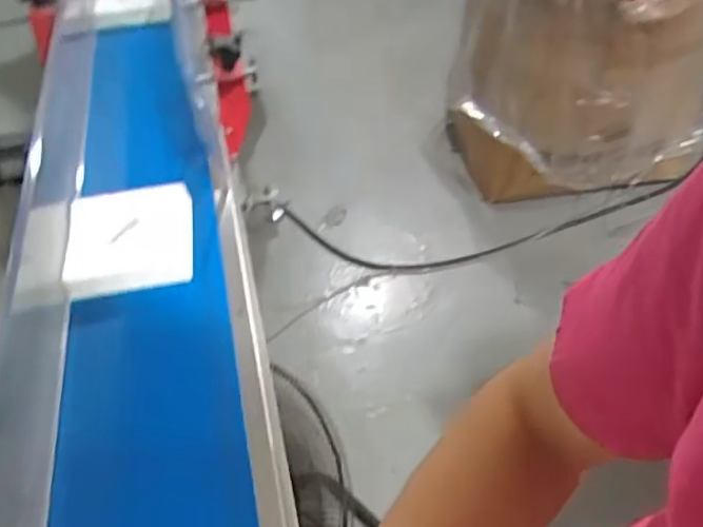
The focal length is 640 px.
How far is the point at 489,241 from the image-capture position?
1757 mm

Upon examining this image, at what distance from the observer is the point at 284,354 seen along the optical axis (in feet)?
5.401

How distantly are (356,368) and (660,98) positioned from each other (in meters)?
1.002

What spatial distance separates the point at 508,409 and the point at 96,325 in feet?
1.391

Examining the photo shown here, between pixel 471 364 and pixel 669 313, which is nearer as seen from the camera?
pixel 669 313

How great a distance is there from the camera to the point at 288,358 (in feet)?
5.406

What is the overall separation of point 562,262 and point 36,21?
4.295 ft

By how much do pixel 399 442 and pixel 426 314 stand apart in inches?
14.54

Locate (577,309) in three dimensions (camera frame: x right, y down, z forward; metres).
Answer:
(0.110, 0.022, 0.315)

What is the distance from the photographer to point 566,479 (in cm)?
37.7

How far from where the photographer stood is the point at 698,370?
0.221 meters

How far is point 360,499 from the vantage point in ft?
4.398

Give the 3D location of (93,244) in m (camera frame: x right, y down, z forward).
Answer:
(-0.259, -0.020, 0.645)

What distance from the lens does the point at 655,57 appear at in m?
1.469

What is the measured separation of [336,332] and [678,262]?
1.483 m

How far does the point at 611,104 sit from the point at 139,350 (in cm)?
128.4

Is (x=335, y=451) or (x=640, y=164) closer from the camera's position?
(x=335, y=451)

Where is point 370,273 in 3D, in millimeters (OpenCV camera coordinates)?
(52, 27, 1758)

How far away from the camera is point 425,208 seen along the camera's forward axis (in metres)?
1.828

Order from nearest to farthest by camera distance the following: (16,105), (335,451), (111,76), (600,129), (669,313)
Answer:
1. (669,313)
2. (111,76)
3. (335,451)
4. (600,129)
5. (16,105)

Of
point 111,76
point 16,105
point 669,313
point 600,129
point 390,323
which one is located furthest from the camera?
point 16,105

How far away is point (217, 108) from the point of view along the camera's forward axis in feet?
2.743

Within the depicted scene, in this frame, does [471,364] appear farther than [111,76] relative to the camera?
Yes
